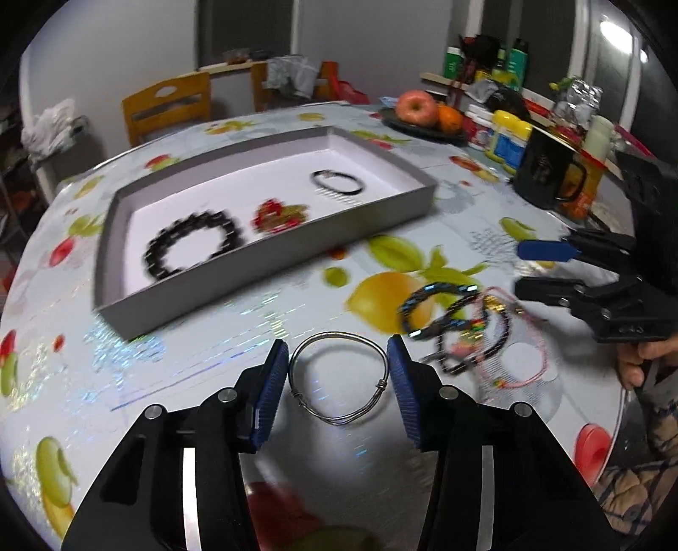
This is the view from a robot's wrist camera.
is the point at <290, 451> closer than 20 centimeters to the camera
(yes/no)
yes
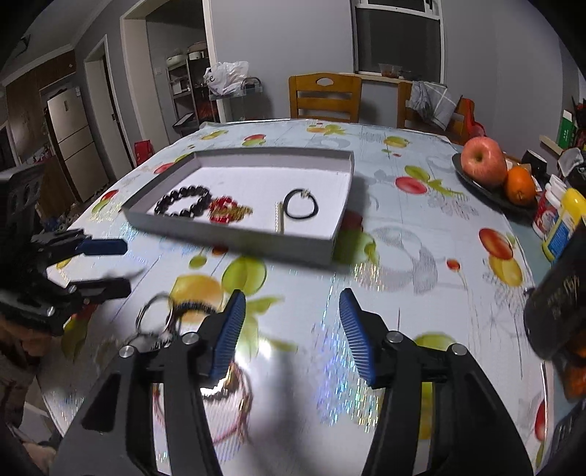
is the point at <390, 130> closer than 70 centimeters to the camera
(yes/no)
yes
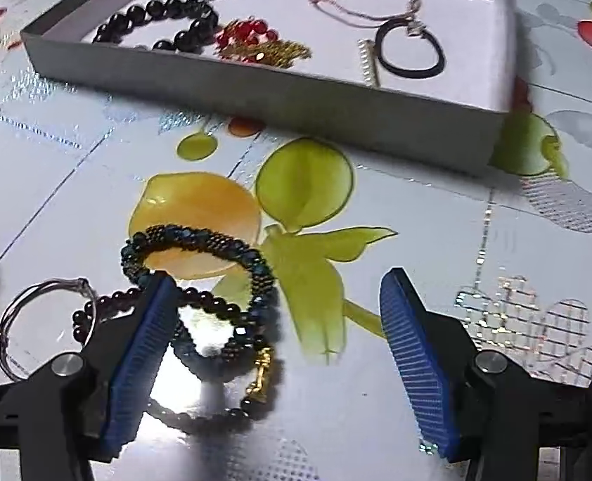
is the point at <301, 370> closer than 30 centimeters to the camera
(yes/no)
yes
